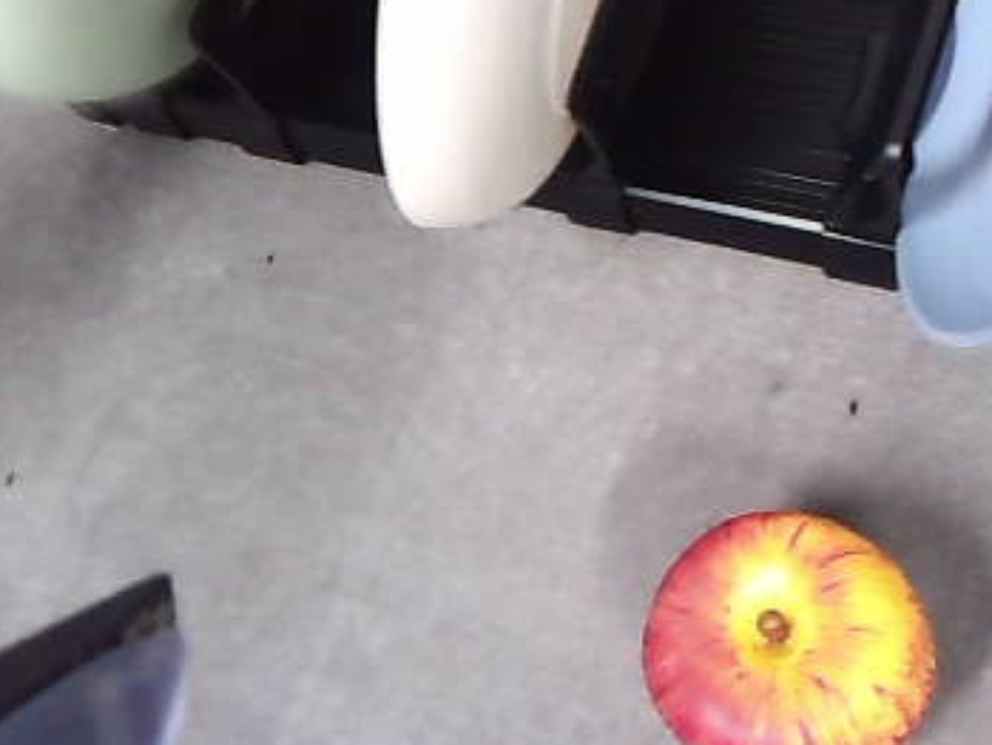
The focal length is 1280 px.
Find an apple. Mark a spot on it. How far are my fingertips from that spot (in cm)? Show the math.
Where the fingertips would meet: pixel (638, 613), depth ≈ 13.4 cm
Apple: pixel (788, 652), depth ≈ 30.8 cm
Ahead = object depth - fingertip depth = 30.8 - 13.4 = 17.4 cm
Right of the fingertips ≈ 3.6 cm
Down from the fingertips ≈ 4.3 cm
Distance = √(ahead² + right² + down²) = √(17.4² + 3.6² + 4.3²) = 18.3 cm
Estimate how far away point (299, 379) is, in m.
0.441
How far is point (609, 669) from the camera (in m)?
0.381
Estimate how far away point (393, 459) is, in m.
0.422
